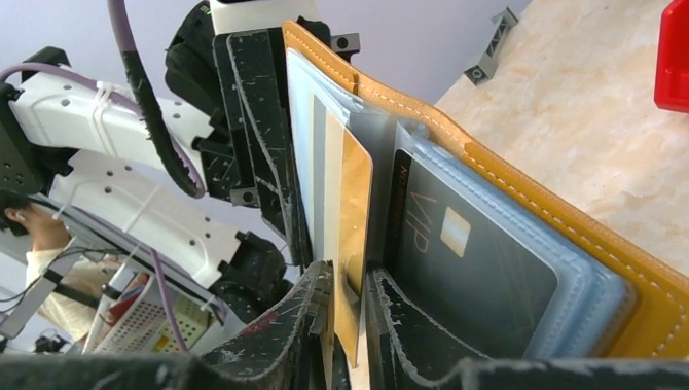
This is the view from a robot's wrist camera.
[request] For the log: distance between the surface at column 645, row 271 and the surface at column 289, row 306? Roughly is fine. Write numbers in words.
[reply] seventy-two millimetres
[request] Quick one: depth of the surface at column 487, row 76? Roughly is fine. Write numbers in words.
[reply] six hundred forty millimetres
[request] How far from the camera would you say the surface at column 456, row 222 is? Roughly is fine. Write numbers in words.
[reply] one hundred seven millimetres
